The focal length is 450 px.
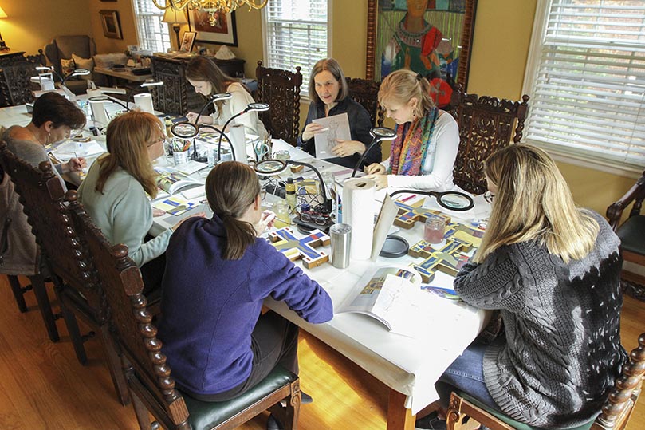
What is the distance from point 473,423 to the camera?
169 cm

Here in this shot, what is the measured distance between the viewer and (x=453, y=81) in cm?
334

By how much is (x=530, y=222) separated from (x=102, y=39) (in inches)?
327

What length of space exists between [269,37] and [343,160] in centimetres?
247

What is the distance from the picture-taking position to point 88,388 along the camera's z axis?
2008mm

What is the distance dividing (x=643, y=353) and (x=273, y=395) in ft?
3.38

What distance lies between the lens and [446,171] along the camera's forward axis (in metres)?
2.25

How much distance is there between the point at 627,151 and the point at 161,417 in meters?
2.79

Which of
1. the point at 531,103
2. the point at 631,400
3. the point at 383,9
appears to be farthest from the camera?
the point at 383,9

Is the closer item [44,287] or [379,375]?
[379,375]

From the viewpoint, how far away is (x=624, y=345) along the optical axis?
221 centimetres

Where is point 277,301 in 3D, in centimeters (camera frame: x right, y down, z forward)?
(-14, 27, 140)

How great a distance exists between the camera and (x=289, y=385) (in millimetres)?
1500

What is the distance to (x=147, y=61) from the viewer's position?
20.7ft

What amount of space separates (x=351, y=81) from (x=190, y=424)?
2374mm

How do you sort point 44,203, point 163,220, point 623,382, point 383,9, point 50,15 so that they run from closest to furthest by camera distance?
point 623,382, point 44,203, point 163,220, point 383,9, point 50,15

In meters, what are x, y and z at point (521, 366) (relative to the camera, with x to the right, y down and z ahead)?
(0.58, 0.44, 1.31)

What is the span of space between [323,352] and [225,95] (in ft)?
4.84

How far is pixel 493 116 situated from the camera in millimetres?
2441

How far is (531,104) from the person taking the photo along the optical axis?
299cm

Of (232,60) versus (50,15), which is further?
(50,15)

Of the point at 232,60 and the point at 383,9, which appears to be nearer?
the point at 383,9

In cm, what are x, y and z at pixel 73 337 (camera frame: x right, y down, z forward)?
(-113, 55, 204)
